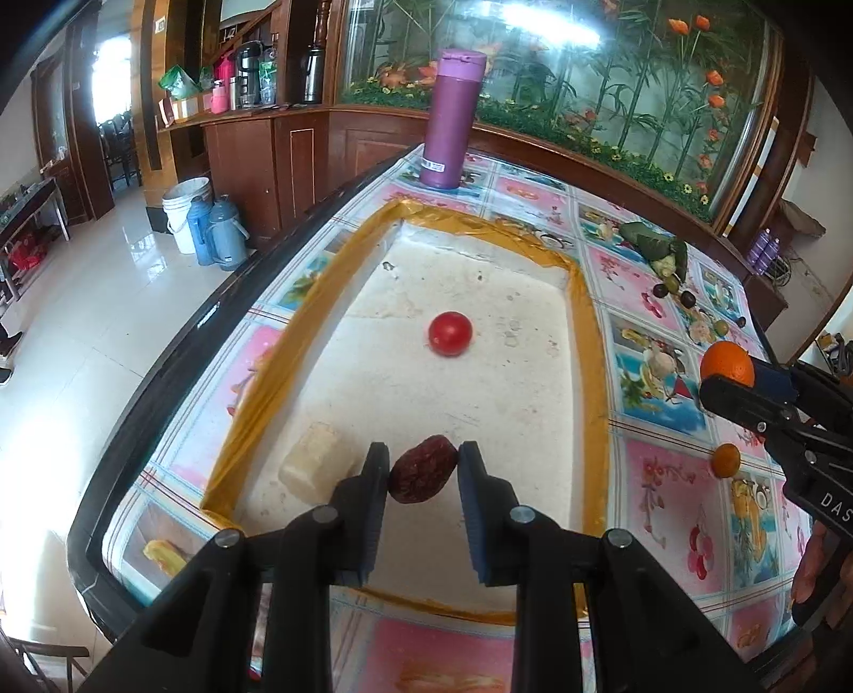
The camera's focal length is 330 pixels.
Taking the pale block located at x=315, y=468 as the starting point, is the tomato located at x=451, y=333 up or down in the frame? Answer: Up
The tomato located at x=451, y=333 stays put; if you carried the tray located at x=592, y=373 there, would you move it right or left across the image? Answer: Left
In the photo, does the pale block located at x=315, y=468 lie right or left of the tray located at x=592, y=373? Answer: Left
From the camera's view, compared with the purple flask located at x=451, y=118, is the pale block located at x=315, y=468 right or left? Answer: Left
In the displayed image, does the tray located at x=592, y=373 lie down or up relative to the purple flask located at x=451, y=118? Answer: Down
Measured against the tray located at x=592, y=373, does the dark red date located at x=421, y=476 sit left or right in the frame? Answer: Left
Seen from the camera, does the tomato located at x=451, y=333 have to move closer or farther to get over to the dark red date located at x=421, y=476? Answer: Closer
